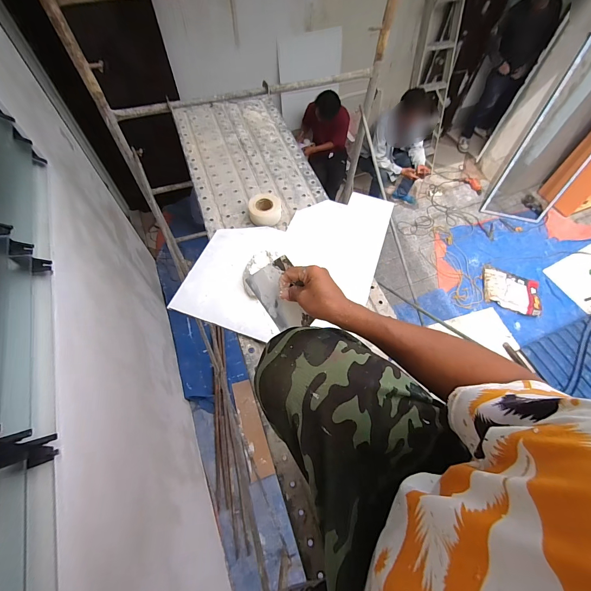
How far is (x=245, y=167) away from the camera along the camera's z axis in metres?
1.20

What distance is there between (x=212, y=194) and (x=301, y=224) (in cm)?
35.7

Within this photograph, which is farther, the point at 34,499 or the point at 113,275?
the point at 113,275

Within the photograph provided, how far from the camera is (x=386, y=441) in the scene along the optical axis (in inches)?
13.00

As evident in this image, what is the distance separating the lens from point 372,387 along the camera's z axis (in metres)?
0.33

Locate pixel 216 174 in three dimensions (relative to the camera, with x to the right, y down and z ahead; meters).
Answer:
(-0.307, -0.468, 1.177)

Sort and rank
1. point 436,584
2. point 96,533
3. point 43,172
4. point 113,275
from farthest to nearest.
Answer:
point 113,275, point 43,172, point 96,533, point 436,584

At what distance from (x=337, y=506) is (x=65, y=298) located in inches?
50.75

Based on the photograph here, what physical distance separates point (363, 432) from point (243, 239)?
0.77 m

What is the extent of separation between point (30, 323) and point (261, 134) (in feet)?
3.60

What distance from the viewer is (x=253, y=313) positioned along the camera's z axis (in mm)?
837

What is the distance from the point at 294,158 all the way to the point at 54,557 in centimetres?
139.0

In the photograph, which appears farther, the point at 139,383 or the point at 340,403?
the point at 139,383

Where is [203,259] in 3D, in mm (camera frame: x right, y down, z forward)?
(-282, -110, 928)

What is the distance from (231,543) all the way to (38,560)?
200.5 centimetres

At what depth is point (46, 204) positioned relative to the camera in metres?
1.40

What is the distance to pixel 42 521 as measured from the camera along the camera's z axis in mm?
697

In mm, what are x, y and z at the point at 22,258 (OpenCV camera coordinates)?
(-997, -134, 1112)

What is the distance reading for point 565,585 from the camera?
0.13 meters

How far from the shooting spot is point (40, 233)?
49.06 inches

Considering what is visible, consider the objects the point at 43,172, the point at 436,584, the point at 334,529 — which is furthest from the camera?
the point at 43,172

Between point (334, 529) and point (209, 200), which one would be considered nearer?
point (334, 529)

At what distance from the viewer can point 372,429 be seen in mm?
322
